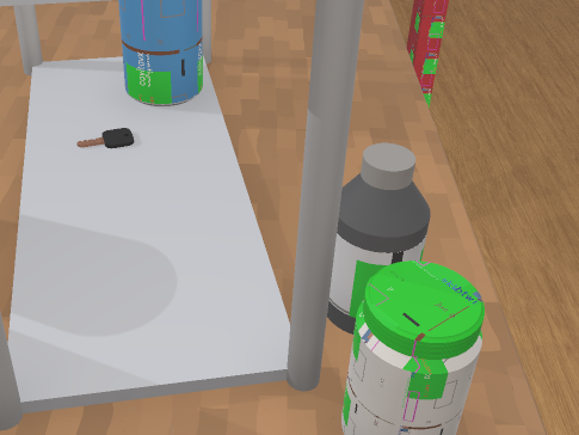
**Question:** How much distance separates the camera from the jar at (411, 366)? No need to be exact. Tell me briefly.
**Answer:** It's 14 in away.

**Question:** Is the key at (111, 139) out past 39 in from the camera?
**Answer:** no

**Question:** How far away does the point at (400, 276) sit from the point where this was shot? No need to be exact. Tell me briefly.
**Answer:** About 15 in from the camera.

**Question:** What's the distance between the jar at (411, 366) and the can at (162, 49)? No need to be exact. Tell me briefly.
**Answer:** It comes to 16 in.

